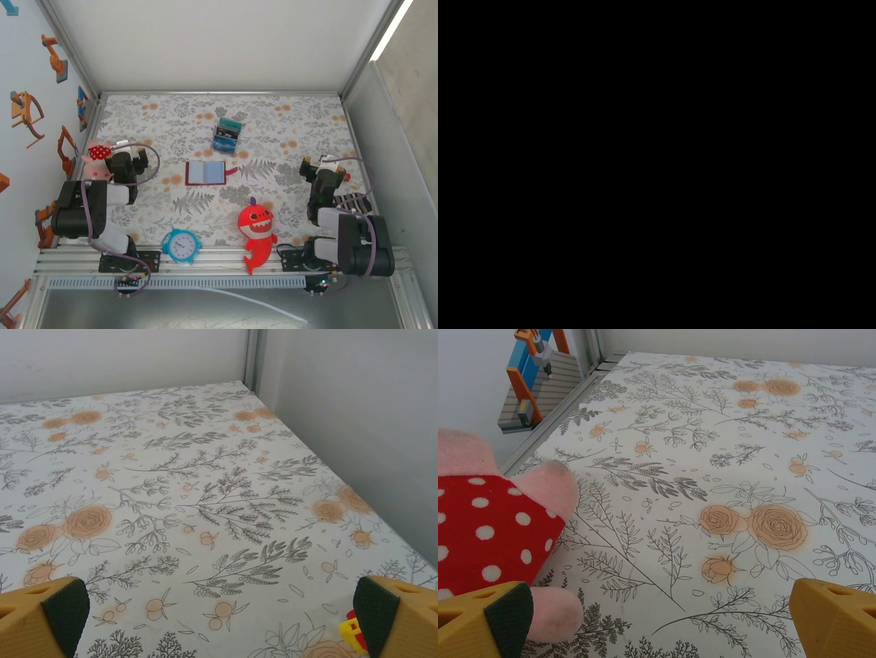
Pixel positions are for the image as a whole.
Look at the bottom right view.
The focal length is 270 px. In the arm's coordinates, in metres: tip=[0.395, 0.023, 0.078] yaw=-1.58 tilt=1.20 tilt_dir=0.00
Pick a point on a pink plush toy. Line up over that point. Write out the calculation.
Pink plush toy: pixel (496, 535)
Spot straight below the gripper: (665, 647)
Offset right in the picture ≈ -0.083 m
Offset up in the picture ≈ 0.038 m
Picture right, in the arm's axes = (cos(yaw), sin(yaw)) = (cos(-1.58), sin(-1.58)) = (-0.009, -1.000)
Picture up, in the arm's axes = (-sin(yaw), cos(yaw)) = (1.000, -0.009)
Move = offset right * picture right + offset up * picture up = -0.083 * (-0.009, -1.000) + 0.038 * (1.000, -0.009) = (0.039, 0.083) m
Target = tip + move = (0.395, 0.023) + (0.039, 0.083) = (0.434, 0.106) m
Length of the move = sqrt(0.039^2 + 0.083^2) = 0.092 m
Already lined up (within 0.02 m)? 0.092 >= 0.02, so no
